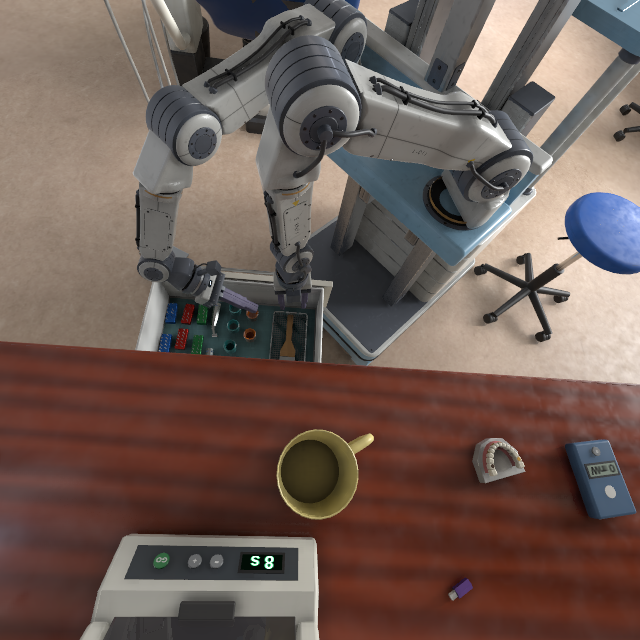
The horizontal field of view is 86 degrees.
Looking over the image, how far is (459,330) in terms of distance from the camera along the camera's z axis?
5.253 feet

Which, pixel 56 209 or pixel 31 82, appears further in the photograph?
pixel 31 82

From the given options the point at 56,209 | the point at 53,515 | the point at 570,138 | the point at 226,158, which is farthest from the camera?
the point at 226,158

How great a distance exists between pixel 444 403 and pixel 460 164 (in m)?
0.375

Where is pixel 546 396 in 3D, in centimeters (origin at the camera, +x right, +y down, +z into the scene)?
(40.0, 13.5, 60.9)

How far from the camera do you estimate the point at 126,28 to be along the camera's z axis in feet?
7.000

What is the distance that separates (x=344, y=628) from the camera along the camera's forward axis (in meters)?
0.452

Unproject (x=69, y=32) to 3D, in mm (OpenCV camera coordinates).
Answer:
(-1499, -1720, 2060)

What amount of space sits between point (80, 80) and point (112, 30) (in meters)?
0.481

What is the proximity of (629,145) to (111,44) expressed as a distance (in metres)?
3.333

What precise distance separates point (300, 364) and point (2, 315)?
1487 millimetres

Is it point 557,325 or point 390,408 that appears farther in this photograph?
point 557,325

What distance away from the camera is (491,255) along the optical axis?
1.790 metres

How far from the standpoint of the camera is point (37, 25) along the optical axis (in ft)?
6.730

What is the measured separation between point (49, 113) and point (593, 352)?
299.6cm

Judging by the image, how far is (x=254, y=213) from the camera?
67.63 inches

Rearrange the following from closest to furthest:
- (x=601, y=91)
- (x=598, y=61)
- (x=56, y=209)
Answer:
(x=601, y=91) → (x=56, y=209) → (x=598, y=61)

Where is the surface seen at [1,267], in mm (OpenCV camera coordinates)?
(-1352, -223, 1462)

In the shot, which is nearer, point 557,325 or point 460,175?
point 460,175

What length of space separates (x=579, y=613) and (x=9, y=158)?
252.4 centimetres

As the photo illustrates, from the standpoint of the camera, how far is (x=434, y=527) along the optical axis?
50.9cm

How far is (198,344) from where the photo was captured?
3.135ft

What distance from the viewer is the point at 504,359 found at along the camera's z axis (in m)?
1.571
